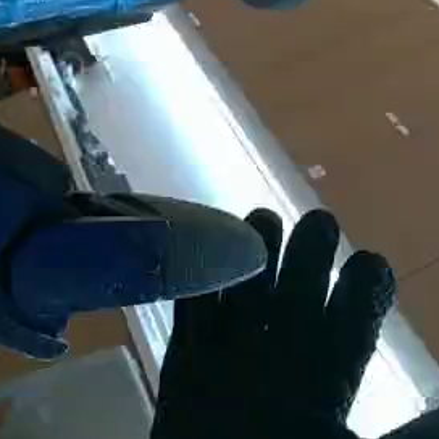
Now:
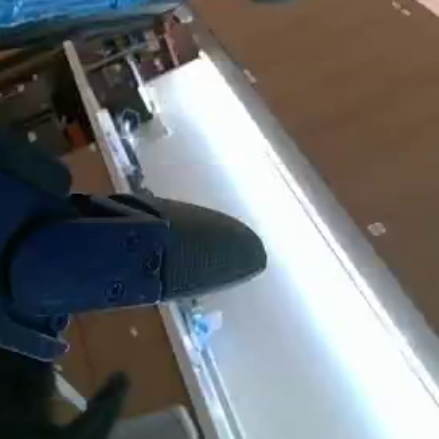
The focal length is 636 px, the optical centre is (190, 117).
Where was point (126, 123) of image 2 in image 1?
[69, 67]
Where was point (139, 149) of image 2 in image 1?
[83, 94]
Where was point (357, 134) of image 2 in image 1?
[300, 79]
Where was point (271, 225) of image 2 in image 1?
[216, 170]
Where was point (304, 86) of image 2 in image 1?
[248, 30]
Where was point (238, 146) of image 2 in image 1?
[182, 90]
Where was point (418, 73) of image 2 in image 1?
[361, 18]
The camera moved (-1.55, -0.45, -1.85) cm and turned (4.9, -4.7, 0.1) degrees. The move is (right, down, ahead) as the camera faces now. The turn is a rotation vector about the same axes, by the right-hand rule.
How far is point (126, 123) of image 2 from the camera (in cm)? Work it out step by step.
Match in image 1: (69, 67)
Lens distortion: small
Corrected for the turn = (69, 67) rotated by (-4.9, 4.7, -0.1) degrees = (123, 122)
Disparity in x = 123 − 126 = -3 px, too small to triangulate
Depth by eye ≈ 319.1 cm
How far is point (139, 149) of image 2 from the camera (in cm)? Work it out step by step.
Match in image 1: (83, 94)
Lens distortion: small
Corrected for the turn = (83, 94) rotated by (-4.9, 4.7, -0.1) degrees = (136, 149)
Disparity in x = 136 − 139 = -3 px, too small to triangulate
Depth by eye ≈ 304.4 cm
